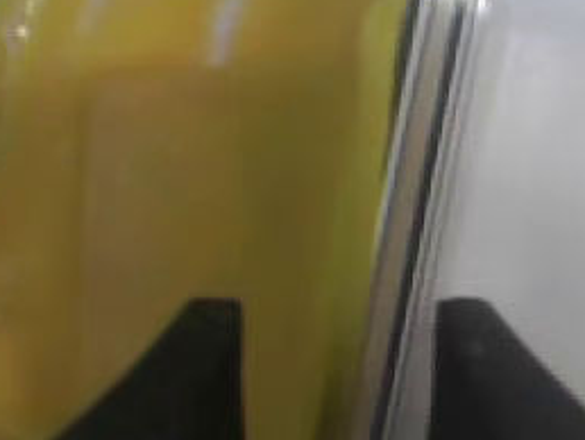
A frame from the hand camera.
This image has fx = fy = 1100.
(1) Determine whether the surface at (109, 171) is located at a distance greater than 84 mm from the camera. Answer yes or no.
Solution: Yes
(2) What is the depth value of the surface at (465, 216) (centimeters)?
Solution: 19.3 cm
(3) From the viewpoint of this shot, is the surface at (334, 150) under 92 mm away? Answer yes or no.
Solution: No
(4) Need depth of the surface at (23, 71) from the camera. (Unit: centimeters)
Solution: 18.0 cm
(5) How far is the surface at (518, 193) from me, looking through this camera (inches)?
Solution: 7.5 in
